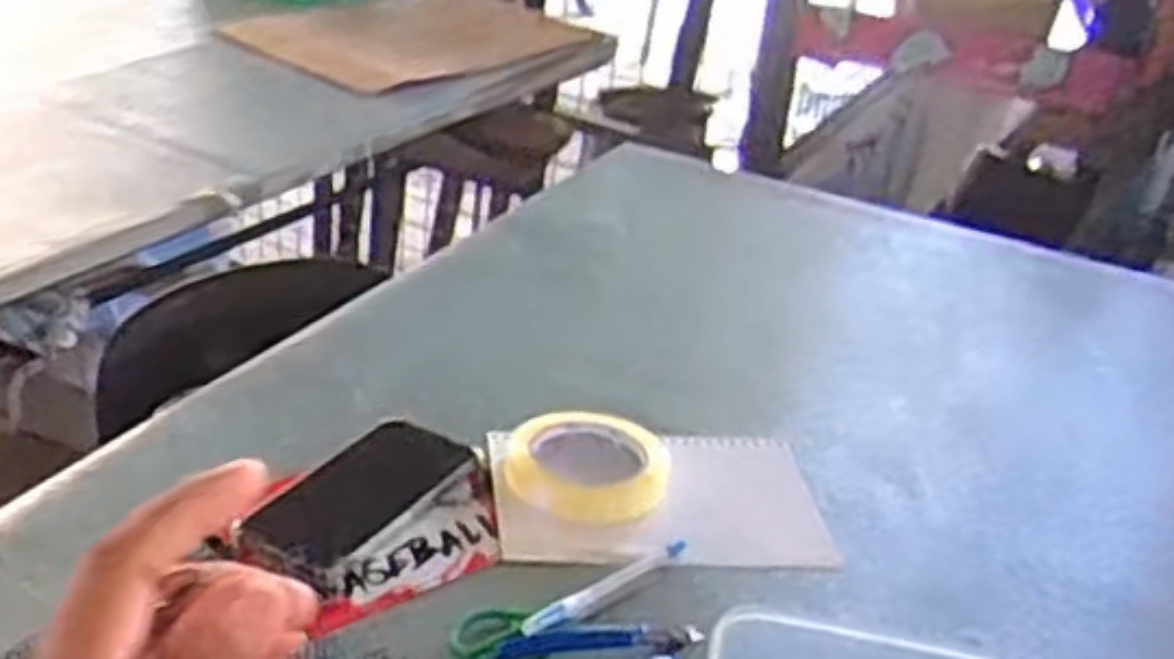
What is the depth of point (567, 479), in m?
0.853
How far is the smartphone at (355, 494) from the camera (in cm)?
81.7
